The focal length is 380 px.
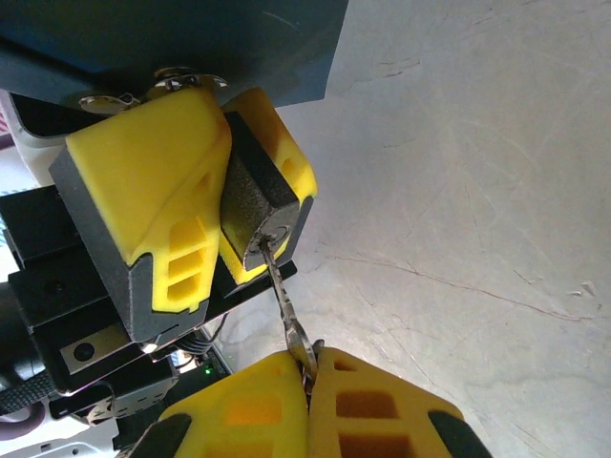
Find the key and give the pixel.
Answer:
[284,296]

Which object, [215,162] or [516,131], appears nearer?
[215,162]

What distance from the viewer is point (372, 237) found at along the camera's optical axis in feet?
0.579

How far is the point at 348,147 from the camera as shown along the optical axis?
0.578 ft

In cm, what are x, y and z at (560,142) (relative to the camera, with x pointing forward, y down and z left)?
(10.1, -2.4, -7.0)

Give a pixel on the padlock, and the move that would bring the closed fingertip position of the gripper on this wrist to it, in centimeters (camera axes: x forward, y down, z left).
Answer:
[257,206], offset (0.0, -4.1, 1.2)

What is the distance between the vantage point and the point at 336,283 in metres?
0.213

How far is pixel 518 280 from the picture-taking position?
0.120 m

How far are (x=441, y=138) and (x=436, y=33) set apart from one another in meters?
0.035

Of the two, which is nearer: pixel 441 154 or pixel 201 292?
pixel 201 292

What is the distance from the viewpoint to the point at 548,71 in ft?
0.326

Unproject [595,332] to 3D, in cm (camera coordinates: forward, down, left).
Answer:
(10.5, 2.9, -8.3)

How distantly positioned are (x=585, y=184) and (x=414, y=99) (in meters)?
0.063

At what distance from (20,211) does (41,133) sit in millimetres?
30

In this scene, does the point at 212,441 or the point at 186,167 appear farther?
the point at 186,167

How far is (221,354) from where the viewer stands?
0.475m

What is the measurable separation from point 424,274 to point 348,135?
0.071m

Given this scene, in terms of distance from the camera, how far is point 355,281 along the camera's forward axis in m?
0.197

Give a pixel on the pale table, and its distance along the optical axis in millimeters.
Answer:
[458, 191], 132 millimeters

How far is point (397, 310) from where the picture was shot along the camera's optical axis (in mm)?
174
